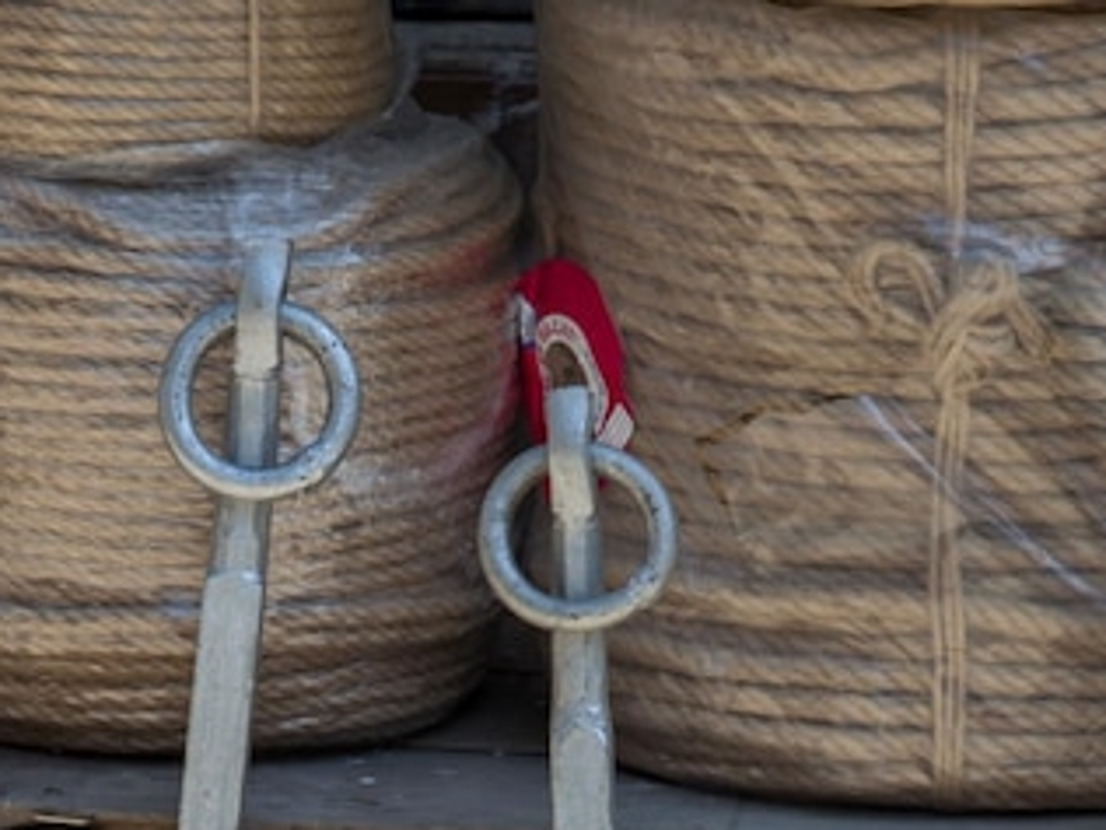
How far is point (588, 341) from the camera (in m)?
5.536
